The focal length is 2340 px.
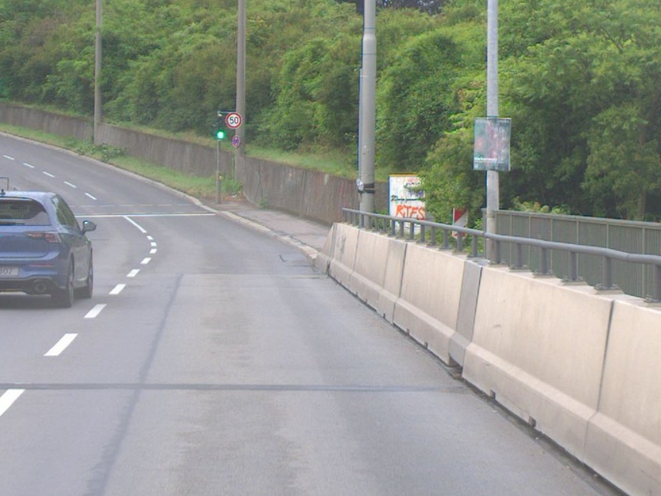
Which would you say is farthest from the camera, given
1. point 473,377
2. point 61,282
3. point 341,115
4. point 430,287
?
point 341,115

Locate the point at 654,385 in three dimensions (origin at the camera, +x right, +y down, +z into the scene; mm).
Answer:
(1601, 673, 11633)

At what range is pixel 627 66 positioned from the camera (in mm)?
42823

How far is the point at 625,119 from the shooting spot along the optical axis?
45943 millimetres

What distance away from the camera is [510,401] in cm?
1647

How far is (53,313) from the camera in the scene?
27.0 m

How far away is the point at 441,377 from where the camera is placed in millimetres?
18466

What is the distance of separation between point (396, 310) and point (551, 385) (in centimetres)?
1252

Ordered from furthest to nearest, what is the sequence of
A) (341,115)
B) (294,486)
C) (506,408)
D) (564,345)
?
(341,115)
(506,408)
(564,345)
(294,486)

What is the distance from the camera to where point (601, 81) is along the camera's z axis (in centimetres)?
4442

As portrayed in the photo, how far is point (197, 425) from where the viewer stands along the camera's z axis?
576 inches

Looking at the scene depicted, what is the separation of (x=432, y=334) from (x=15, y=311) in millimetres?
5646

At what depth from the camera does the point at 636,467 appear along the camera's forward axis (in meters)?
11.6

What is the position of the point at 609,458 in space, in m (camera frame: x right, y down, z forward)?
(1.48, 1.10, 12.48)

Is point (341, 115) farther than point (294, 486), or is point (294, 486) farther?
point (341, 115)

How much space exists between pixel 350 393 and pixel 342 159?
182ft

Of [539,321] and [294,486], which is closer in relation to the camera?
[294,486]

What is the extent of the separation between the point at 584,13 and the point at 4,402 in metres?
29.2

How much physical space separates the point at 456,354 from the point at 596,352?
24.1 feet

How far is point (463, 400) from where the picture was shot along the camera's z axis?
54.0 ft

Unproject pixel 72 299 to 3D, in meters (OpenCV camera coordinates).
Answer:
(-3.10, 0.62, 28.08)

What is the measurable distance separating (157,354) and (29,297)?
9.71 m
